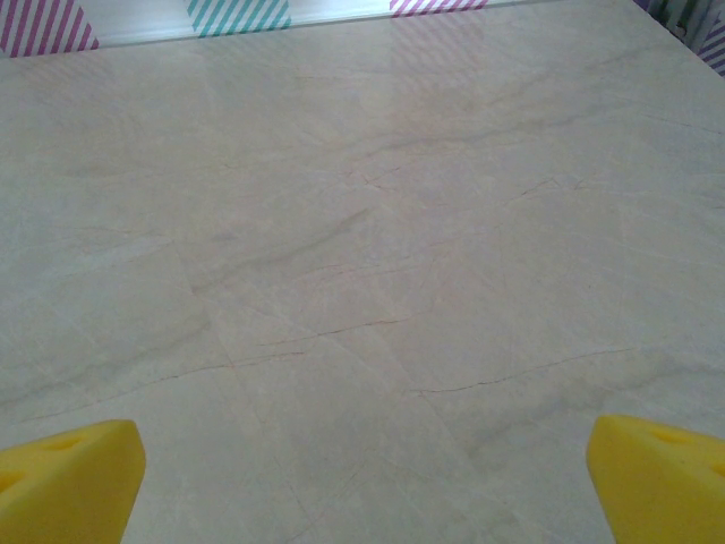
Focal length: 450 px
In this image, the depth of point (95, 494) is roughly 78 millimetres.
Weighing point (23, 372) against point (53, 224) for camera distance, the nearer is point (23, 372).
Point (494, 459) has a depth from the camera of 150 millimetres.
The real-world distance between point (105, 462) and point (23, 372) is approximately 141 millimetres.
